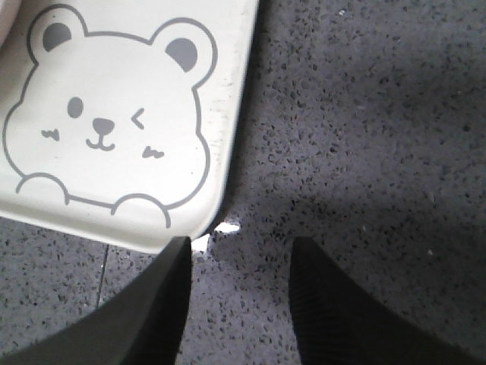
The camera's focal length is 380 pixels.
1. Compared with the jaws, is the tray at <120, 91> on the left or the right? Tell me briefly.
The tray at <120, 91> lies to the gripper's left.
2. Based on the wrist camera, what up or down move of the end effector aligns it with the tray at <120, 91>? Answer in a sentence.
To bring the jaws onto the tray at <120, 91> vertically in the wrist view, the gripper should travel 40 millimetres up.
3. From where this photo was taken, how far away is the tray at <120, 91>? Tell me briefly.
The tray at <120, 91> sits 192 millimetres from the camera.
